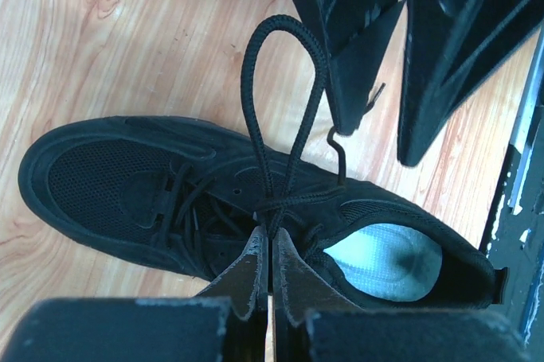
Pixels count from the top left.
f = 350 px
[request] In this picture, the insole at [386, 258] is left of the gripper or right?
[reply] Right!
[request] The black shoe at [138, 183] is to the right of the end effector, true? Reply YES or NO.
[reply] NO
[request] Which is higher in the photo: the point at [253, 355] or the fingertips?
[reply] In the photo, the fingertips appear higher than the point at [253, 355].
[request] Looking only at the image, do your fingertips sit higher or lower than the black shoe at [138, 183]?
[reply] In the image, the fingertips appear lower than the black shoe at [138, 183].
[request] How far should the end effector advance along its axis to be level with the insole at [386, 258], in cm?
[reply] About 3.5 cm, forward only.
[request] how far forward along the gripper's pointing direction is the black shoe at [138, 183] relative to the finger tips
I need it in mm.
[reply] Something like 35 mm.
